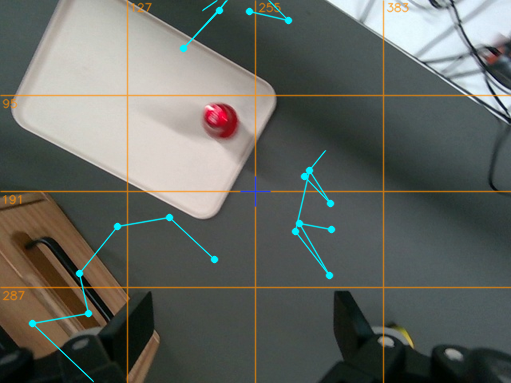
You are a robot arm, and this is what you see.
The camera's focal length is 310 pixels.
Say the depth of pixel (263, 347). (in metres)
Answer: 0.598
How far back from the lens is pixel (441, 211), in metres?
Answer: 0.592
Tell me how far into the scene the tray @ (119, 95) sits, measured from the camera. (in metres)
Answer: 0.520
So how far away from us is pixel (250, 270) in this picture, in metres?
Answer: 0.577
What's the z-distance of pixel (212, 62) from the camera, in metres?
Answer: 0.526
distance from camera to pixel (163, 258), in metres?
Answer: 0.562
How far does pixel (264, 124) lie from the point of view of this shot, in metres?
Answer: 0.545
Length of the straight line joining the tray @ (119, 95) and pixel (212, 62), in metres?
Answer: 0.167
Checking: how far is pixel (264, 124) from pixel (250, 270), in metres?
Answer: 0.272
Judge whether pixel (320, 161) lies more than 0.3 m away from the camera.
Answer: Yes
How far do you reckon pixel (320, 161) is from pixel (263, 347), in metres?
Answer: 0.376
